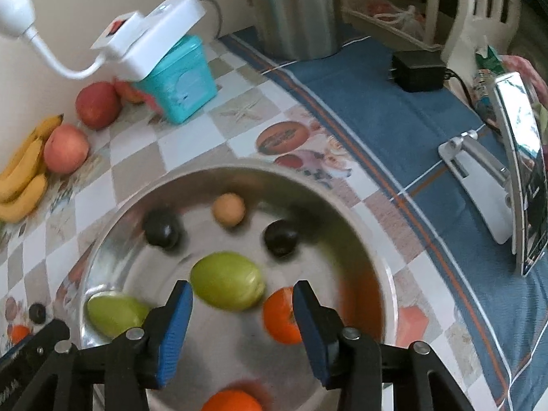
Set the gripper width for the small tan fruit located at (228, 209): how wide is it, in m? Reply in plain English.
My estimate is 0.026 m.
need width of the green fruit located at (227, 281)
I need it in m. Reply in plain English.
Maybe 0.050 m.
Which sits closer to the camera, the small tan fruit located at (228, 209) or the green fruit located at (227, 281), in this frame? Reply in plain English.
Closer: the green fruit
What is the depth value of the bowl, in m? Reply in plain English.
Its depth is about 0.127 m.
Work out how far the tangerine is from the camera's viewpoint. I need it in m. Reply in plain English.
Depth: 0.135 m.
